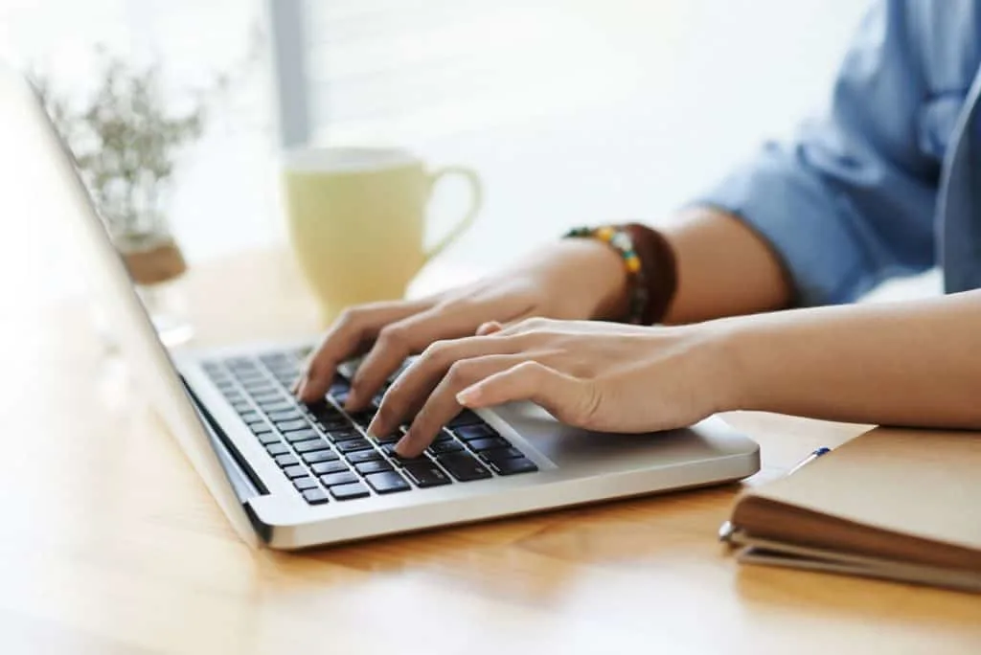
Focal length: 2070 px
Grasp planning: width of the yellow mug (cm)? Round it. Spell it out.
Answer:
twelve centimetres
Can you measure the laptop keyboard near 343,439 to the brown leather bracelet near 641,268 (cm)? Round it. Spell it out.
Answer:
twenty-nine centimetres
From this vantage point, how far off is the pen near 802,463 (cm)? Round it. Spell it out.
Answer:
ninety-two centimetres
